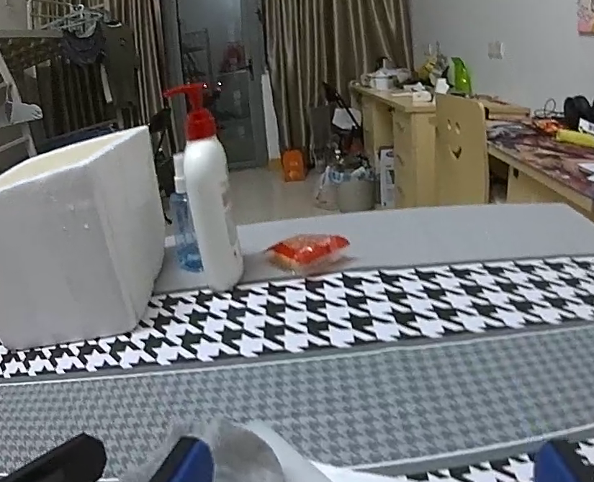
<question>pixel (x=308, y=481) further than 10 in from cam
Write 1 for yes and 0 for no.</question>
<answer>0</answer>
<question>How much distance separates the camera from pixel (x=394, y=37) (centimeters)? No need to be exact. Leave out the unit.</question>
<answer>344</answer>
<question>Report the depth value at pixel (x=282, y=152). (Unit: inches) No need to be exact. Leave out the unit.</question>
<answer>149</answer>
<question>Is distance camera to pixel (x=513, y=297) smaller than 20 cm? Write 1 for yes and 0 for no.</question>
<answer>0</answer>
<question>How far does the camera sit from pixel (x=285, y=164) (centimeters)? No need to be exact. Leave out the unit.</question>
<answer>346</answer>
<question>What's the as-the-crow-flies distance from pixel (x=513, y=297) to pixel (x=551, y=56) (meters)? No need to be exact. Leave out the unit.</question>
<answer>1.61</answer>
